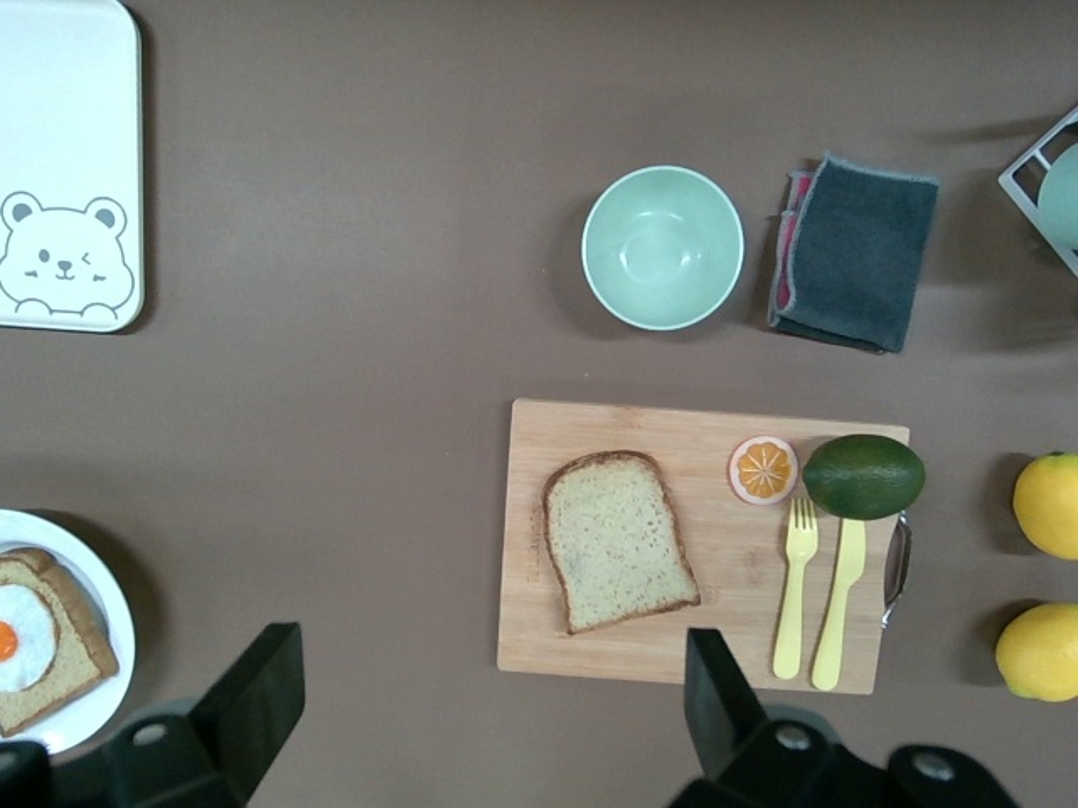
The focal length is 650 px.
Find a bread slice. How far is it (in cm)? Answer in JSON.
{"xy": [615, 547], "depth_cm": 53.1}
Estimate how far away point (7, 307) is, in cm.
55.0
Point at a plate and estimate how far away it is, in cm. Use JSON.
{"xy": [85, 716], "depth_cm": 56.9}
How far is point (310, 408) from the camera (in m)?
0.558
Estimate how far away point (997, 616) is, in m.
0.566
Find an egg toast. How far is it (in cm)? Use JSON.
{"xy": [39, 680], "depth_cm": 54.5}
